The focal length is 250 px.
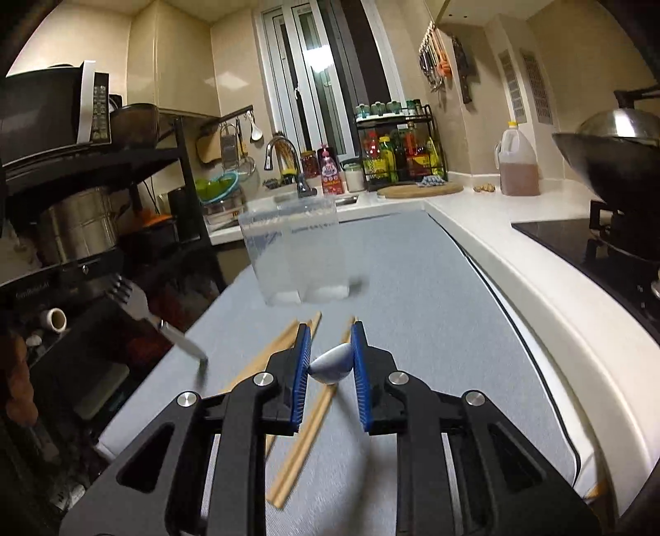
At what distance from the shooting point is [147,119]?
573 millimetres

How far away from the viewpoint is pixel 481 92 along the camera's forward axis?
0.636 meters

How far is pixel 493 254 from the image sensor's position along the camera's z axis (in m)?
0.295

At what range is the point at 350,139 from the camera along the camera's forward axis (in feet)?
4.299

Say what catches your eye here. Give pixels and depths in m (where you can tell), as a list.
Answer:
- chopsticks [303,433]
- white spoon [332,365]: 0.113 m
- metal fork [165,326]

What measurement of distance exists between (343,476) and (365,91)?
5.182ft

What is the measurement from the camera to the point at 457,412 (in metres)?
0.065

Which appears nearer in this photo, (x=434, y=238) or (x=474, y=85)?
(x=434, y=238)

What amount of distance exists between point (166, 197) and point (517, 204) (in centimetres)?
142.9

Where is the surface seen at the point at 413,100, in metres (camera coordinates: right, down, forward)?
(0.415, -0.847, 1.006)

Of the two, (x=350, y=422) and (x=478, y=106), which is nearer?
(x=350, y=422)

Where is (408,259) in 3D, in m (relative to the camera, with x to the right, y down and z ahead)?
(0.149, -0.020, 0.461)

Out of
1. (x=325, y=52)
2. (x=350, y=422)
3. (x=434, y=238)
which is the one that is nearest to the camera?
(x=350, y=422)

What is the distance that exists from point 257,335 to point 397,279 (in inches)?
9.18

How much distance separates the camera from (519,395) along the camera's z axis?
152 millimetres

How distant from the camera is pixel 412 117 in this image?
103.4 cm

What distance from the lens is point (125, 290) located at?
0.152 meters

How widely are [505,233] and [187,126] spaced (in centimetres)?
164.9
